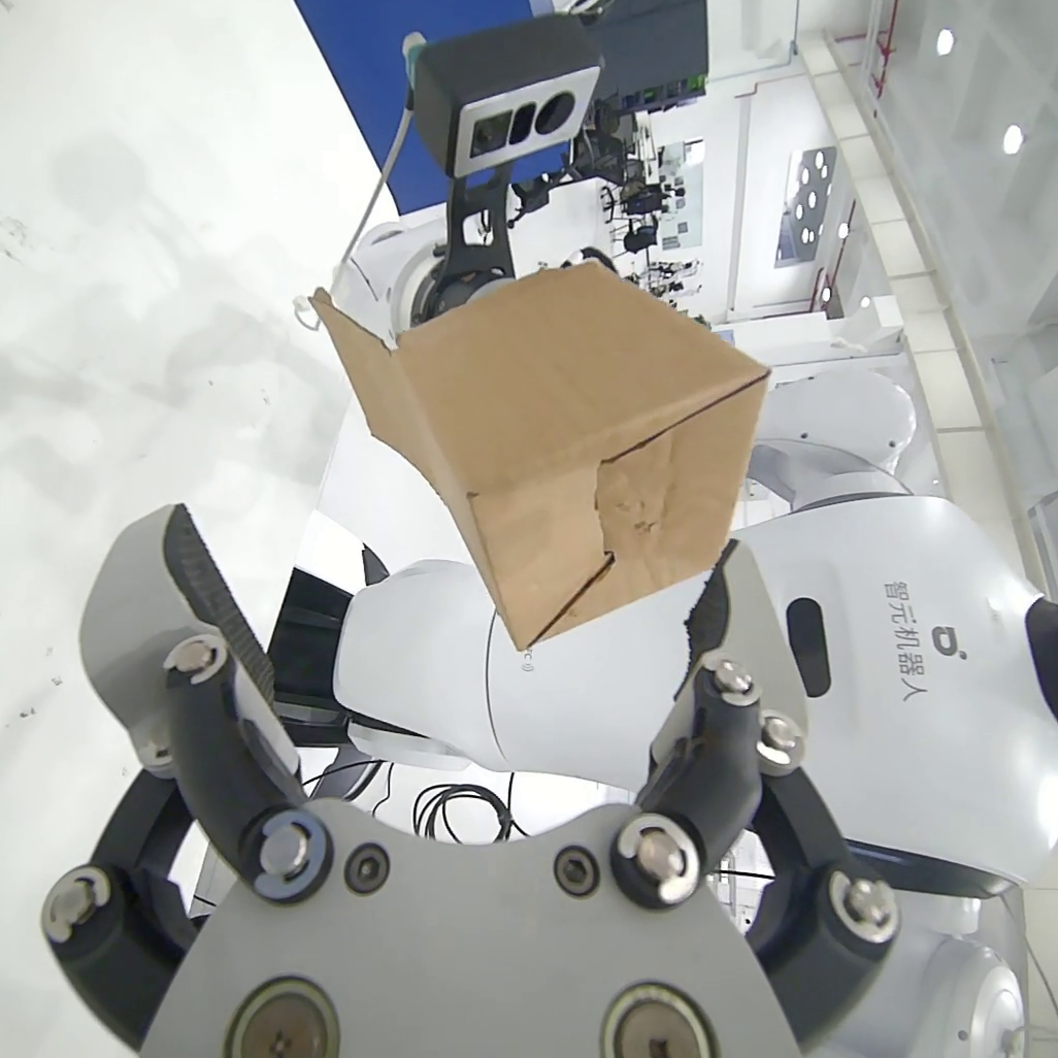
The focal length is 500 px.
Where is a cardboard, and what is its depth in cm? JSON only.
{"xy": [582, 428], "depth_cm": 11.8}
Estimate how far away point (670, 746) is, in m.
0.079
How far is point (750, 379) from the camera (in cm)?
11.6
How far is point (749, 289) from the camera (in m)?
6.268
